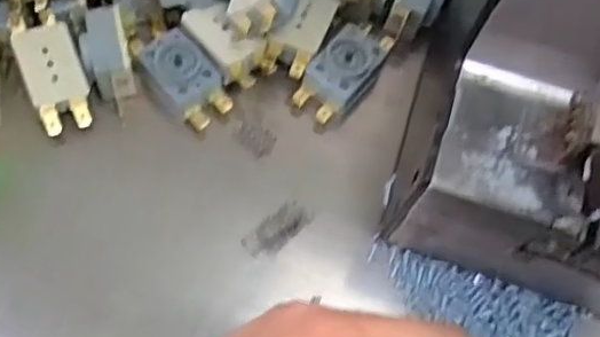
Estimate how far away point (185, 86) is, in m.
0.313
